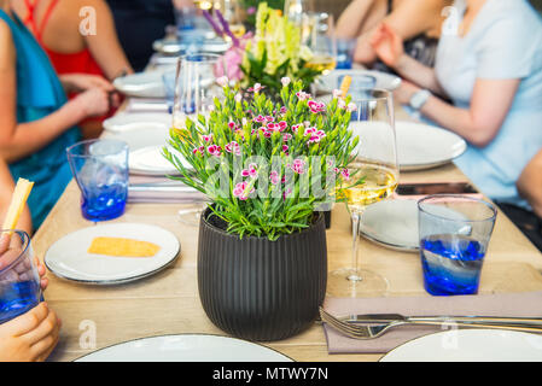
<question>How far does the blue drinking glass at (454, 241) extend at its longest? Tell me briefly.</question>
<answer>Roughly 10.7cm.</answer>
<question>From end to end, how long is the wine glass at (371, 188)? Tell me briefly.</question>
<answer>22.6cm end to end.</answer>
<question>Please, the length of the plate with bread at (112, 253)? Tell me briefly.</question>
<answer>15.7cm, roughly.</answer>
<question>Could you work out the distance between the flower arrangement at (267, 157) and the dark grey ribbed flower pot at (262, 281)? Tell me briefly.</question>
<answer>Estimated: 11.7cm.</answer>
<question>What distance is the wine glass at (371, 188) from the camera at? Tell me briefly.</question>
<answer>Around 90.0cm.</answer>
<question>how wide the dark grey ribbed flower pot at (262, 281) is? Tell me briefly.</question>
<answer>I'd say 12.1cm.</answer>
